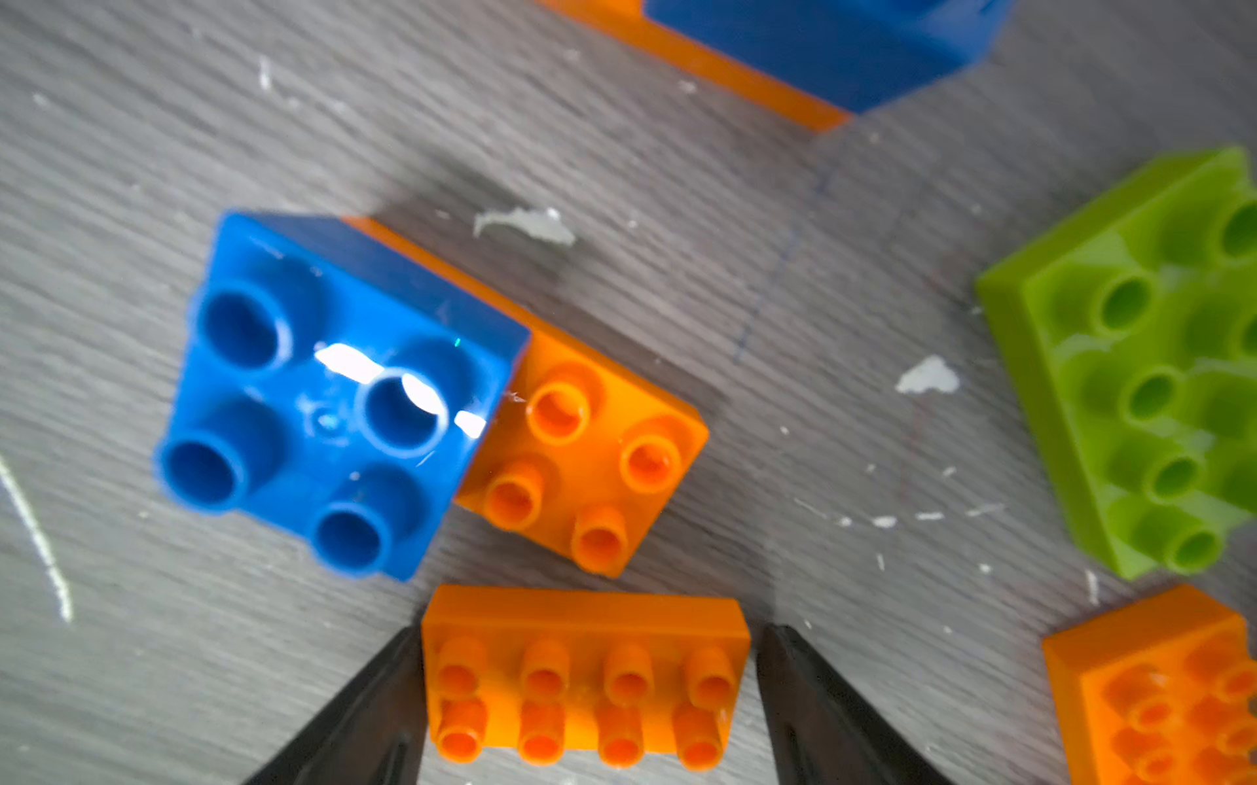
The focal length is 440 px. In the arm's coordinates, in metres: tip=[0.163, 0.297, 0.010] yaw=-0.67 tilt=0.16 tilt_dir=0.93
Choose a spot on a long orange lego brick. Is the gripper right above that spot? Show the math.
Long orange lego brick: at (552, 672)
Where the gripper would land: (613, 645)
Error right in the picture ≈ -0.012 m
Error up in the picture ≈ 0.004 m
Picture right, in the arm's axes = (cos(yaw), sin(yaw)) = (cos(-0.67), sin(-0.67)) = (0.784, -0.621)
Picture up, in the arm's axes = (-sin(yaw), cos(yaw)) = (0.621, 0.784)
Move = error right × picture right + error up × picture up = -0.012 × (0.784, -0.621) + 0.004 × (0.621, 0.784) = (-0.007, 0.011) m
Target = tip + move = (0.163, 0.297) + (-0.007, 0.011) = (0.156, 0.308) m
Length of the move = √((-0.007)² + 0.011²) = 0.013 m
Lined up (within 0.02 m)? 0.013 < 0.02, so yes
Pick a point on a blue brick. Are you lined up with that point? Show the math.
Blue brick: at (351, 364)
Where the gripper would land: (613, 645)
Error right in the picture ≈ -0.030 m
Error up in the picture ≈ 0.065 m
Picture right, in the arm's axes = (cos(yaw), sin(yaw)) = (cos(-0.67), sin(-0.67)) = (0.784, -0.621)
Picture up, in the arm's axes = (-sin(yaw), cos(yaw)) = (0.621, 0.784)
Move = error right × picture right + error up × picture up = -0.030 × (0.784, -0.621) + 0.065 × (0.621, 0.784) = (0.017, 0.070) m
Target = tip + move = (0.163, 0.297) + (0.017, 0.070) = (0.180, 0.367) m
Length of the move = √(0.017² + 0.070²) = 0.072 m
Lined up (within 0.02 m)? 0.072 ≥ 0.02, so no
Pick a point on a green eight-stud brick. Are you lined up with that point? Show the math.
Green eight-stud brick: at (1119, 306)
Where the gripper would land: (613, 645)
Error right in the picture ≈ 0.071 m
Error up in the picture ≈ 0.069 m
Picture right, in the arm's axes = (cos(yaw), sin(yaw)) = (cos(-0.67), sin(-0.67)) = (0.784, -0.621)
Picture up, in the arm's axes = (-sin(yaw), cos(yaw)) = (0.621, 0.784)
Move = error right × picture right + error up × picture up = 0.071 × (0.784, -0.621) + 0.069 × (0.621, 0.784) = (0.099, 0.010) m
Target = tip + move = (0.163, 0.297) + (0.099, 0.010) = (0.262, 0.307) m
Length of the move = √(0.099² + 0.010²) = 0.100 m
Lined up (within 0.02 m)? 0.100 ≥ 0.02, so no
